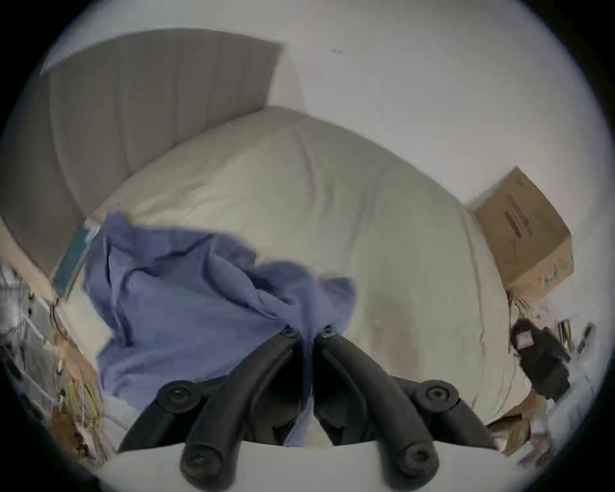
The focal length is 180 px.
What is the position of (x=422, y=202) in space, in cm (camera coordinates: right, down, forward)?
(42.3, -16.4, 57.9)

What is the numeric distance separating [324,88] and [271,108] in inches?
11.61

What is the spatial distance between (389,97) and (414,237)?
2.464 ft

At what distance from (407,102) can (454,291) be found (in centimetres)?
87.9

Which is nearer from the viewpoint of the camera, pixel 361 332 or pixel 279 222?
pixel 361 332

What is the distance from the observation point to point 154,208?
0.26 m

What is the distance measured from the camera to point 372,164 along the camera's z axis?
617mm

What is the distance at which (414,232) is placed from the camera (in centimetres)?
44.6

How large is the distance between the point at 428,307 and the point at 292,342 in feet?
1.17

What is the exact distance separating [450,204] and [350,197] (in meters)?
0.69

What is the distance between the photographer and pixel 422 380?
8.70 inches

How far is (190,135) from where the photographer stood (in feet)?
1.38

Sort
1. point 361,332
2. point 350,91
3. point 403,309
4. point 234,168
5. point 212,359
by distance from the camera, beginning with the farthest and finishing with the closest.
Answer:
point 350,91 > point 234,168 > point 403,309 > point 361,332 > point 212,359

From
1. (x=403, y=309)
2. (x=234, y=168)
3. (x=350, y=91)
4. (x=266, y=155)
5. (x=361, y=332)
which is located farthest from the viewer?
(x=350, y=91)

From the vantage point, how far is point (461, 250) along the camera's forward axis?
0.50 metres

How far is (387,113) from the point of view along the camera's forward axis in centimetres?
70.6

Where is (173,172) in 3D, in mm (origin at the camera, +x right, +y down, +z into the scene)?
(-315, -175, 327)

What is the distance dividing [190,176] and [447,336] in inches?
26.24

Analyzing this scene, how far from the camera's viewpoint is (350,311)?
262 mm

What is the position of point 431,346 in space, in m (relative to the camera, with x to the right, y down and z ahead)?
(0.240, 0.193, 0.264)

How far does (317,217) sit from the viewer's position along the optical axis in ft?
1.18

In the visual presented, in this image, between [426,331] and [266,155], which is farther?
[266,155]
